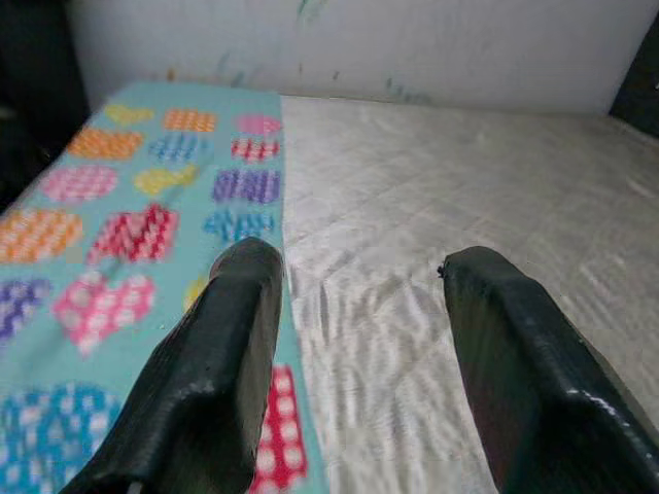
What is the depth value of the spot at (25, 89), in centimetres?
I'd say 100.7 cm.
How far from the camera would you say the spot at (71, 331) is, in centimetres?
About 51.4 cm from the camera.
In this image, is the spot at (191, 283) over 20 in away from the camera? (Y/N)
Y.
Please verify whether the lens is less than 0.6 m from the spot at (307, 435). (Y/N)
Y.
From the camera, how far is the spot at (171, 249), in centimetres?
Around 66.3 cm.
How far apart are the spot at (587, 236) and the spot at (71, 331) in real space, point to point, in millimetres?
My estimate is 919 mm.
